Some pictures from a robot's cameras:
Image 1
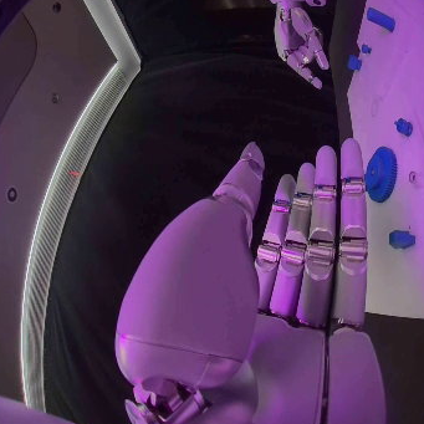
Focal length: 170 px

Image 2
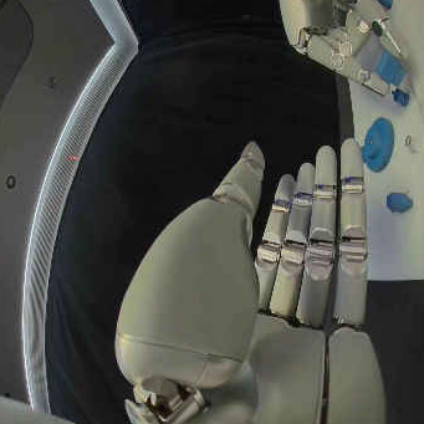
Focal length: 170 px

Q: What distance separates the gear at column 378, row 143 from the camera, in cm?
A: 14 centimeters
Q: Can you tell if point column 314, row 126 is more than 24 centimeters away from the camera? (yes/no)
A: yes
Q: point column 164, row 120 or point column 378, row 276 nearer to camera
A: point column 378, row 276
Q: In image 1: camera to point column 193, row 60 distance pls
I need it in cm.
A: 98 centimeters
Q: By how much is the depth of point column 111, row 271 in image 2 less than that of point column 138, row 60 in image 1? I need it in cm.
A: 51 centimeters
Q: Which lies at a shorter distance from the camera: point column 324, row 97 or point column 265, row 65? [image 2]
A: point column 324, row 97
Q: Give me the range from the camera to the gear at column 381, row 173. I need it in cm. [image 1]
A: 14 centimeters
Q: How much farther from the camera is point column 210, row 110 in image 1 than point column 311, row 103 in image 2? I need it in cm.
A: 20 centimeters
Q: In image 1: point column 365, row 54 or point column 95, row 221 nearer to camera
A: point column 365, row 54
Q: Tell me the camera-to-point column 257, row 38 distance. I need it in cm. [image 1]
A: 86 centimeters
